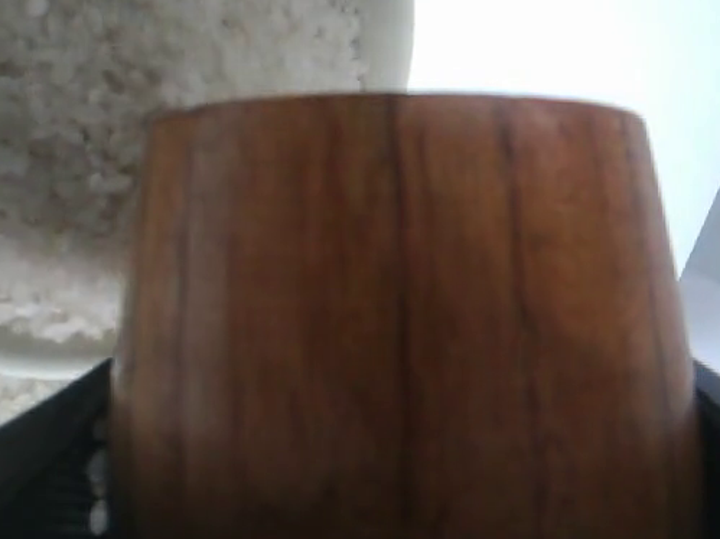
### Depth reading at the point at [413, 167]?
A) 43 millimeters B) 72 millimeters
B

### Depth reading at the point at [32, 193]?
A) 228 millimeters B) 130 millimeters
B

### Depth reading at the point at [603, 373]?
A) 53 millimeters B) 75 millimeters
B

